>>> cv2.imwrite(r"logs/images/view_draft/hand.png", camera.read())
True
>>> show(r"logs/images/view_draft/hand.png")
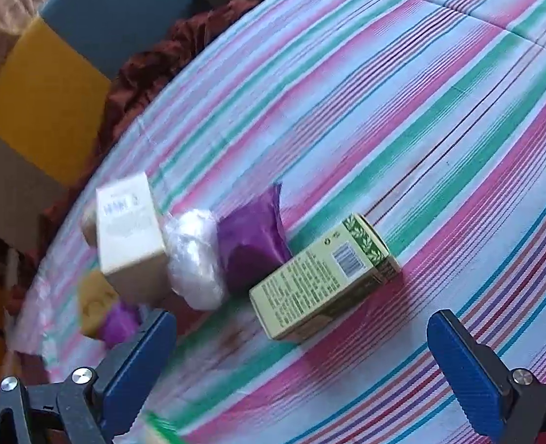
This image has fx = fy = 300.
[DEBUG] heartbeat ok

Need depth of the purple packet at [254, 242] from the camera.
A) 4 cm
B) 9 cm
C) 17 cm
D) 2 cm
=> C
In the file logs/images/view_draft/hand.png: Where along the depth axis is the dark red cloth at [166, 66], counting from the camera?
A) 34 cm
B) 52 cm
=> B
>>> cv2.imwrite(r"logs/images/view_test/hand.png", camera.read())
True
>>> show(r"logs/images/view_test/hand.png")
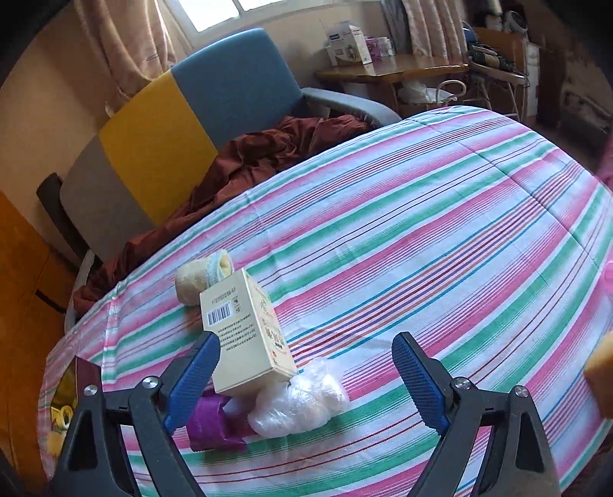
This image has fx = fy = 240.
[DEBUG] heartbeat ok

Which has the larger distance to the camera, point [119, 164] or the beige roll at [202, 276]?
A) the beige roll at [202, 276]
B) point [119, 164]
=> B
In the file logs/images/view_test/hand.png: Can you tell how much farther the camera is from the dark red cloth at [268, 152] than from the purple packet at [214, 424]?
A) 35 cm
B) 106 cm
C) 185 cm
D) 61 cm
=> A
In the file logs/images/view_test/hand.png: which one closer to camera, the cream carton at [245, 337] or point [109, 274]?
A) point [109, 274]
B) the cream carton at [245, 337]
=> B
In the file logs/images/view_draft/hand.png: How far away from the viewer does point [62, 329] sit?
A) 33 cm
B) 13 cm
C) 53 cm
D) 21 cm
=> A
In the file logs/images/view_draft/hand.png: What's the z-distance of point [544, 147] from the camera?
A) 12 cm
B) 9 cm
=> A
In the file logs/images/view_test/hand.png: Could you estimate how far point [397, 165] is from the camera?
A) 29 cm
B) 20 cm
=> A
